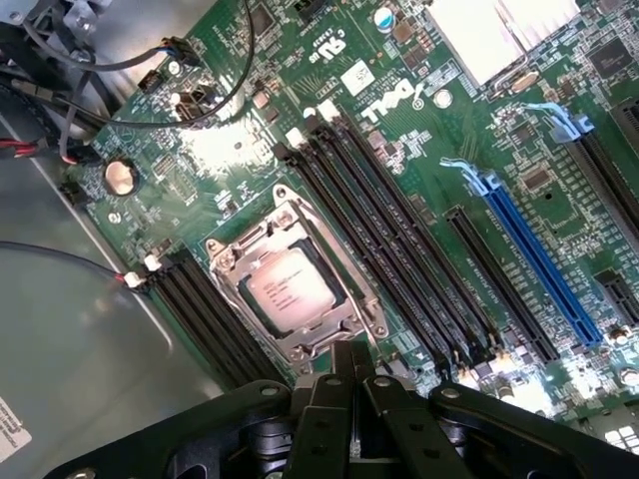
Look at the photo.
Q: Depth of the green motherboard at (468,139) from the viewer? A rough figure will do. Say it as you would aloud.
A: eighteen centimetres
Q: How far away does the cpu at (285,290) sit from the point where this was shot? A rough figure will do. Say it as you would aloud.
A: twenty-two centimetres
Q: From this vantage point, how far off is the surface at (50,101)? A rough figure will do. Say it as you would aloud.
A: nineteen centimetres
Q: Say which is more distant from the camera: the dark metal-framed socket at (232,251) or the surface at (277,453).
A: the dark metal-framed socket at (232,251)
Q: the depth at the surface at (165,204)? A rough figure will do. Say it as you would aloud.
A: twenty-four centimetres
Q: Would the surface at (513,219) be farther from the viewpoint than the surface at (27,253)?
A: no
Q: Estimate how far from the lens the surface at (238,286) is. A rough figure will do. Say it as you would aloud.
A: twenty-three centimetres
